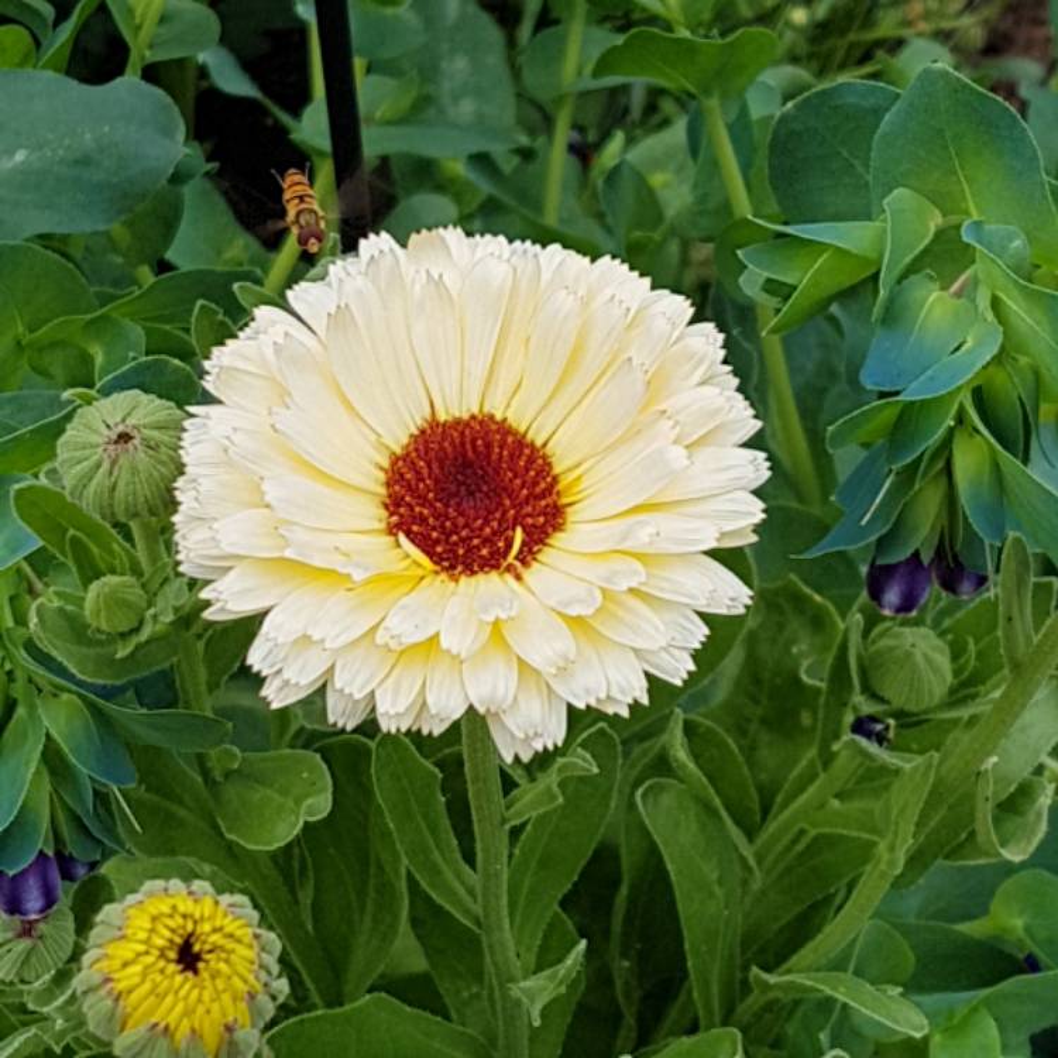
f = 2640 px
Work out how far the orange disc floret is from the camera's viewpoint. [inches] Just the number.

11.7

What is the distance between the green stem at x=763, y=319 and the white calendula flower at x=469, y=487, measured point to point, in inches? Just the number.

6.4

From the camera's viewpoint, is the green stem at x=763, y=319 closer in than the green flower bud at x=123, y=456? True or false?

false

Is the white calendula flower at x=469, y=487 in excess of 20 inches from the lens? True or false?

false

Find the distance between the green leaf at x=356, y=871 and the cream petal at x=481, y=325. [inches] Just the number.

4.5

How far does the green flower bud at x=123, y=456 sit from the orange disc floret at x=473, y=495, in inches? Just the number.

1.6

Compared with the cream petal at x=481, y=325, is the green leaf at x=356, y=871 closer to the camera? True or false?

false

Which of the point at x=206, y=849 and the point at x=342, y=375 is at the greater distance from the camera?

point at x=206, y=849

